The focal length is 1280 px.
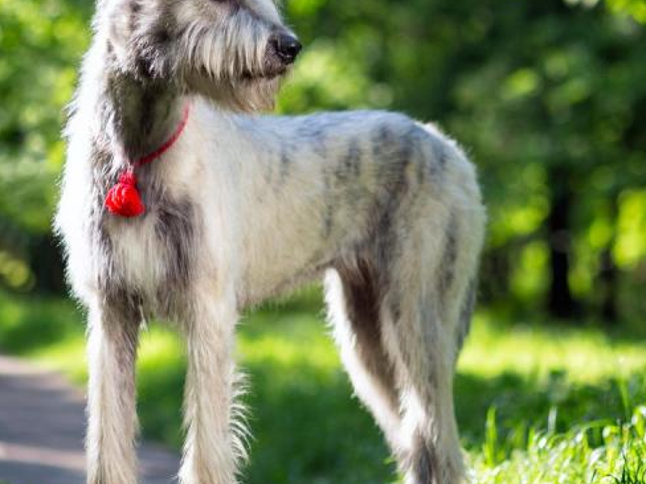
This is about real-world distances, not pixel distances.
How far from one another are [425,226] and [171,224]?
4.90 feet

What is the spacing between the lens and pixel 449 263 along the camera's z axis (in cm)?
618

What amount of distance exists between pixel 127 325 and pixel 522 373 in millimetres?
6371

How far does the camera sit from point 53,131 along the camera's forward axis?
59.0 ft

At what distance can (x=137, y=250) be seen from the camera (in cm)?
505

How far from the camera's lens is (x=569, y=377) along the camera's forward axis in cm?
880

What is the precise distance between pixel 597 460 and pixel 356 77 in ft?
43.9

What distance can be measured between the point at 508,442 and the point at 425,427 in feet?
3.67

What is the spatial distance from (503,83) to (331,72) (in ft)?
10.4

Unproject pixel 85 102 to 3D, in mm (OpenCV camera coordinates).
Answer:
(-1006, -591, 5390)

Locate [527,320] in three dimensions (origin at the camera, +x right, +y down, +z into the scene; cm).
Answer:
(372, 143, 2342)

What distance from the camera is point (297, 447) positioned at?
950 cm

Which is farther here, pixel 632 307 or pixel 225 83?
pixel 632 307

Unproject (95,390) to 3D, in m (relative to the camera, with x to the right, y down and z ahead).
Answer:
(-0.93, 0.61, 5.20)

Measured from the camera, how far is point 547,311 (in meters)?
25.7

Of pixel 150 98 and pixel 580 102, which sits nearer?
pixel 150 98

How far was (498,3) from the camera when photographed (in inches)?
836

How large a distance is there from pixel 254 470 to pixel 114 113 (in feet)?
15.4

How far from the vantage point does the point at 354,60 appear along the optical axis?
19592 millimetres

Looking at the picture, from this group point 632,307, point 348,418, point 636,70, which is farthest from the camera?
point 632,307

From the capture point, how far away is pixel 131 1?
5144mm

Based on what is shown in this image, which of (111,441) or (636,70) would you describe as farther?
(636,70)

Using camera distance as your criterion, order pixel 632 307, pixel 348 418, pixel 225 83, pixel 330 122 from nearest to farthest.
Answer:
pixel 225 83
pixel 330 122
pixel 348 418
pixel 632 307
